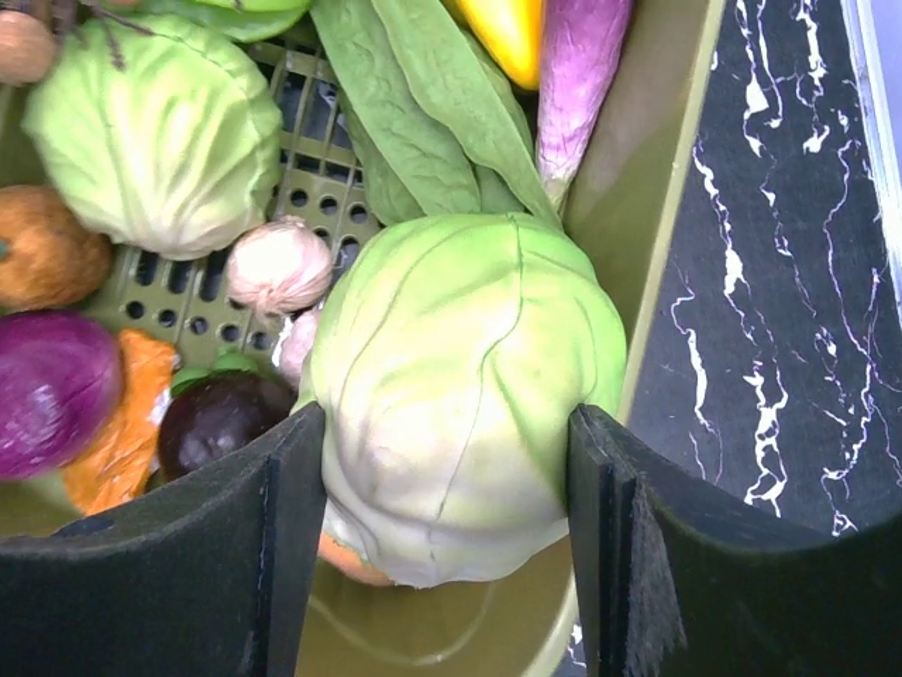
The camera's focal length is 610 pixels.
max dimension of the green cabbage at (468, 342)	9 centimetres
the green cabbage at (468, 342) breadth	6 centimetres
